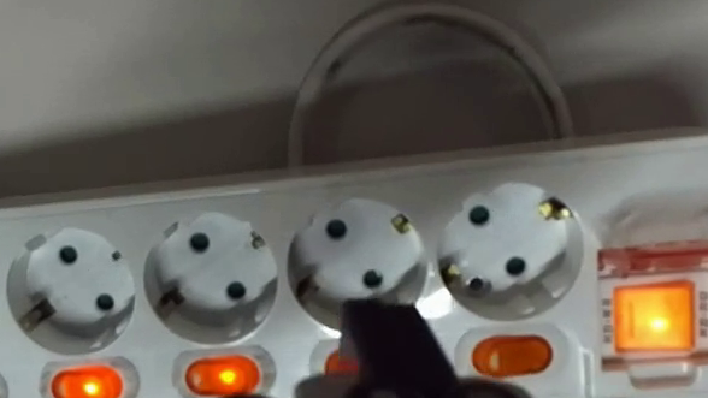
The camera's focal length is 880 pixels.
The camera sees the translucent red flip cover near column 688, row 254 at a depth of 235 mm.
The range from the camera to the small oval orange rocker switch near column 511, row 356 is 258 mm.
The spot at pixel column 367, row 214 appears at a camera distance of 261 mm.
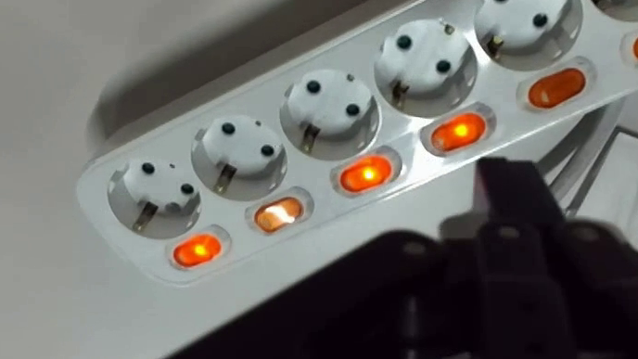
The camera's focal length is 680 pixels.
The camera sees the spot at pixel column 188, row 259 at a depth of 309 mm.
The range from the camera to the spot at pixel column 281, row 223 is 296 mm.
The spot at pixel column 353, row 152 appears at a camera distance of 275 mm.
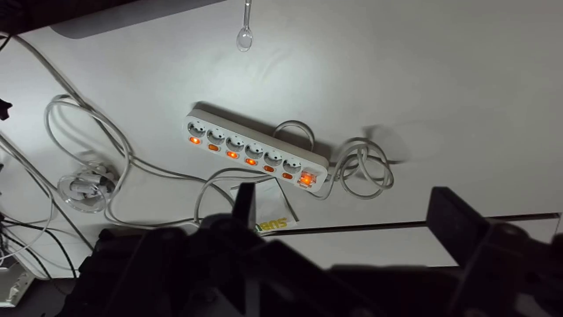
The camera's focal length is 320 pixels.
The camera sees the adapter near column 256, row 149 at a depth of 678 mm.
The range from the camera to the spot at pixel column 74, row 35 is 618 mm.
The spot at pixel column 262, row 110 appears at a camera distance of 662 mm.
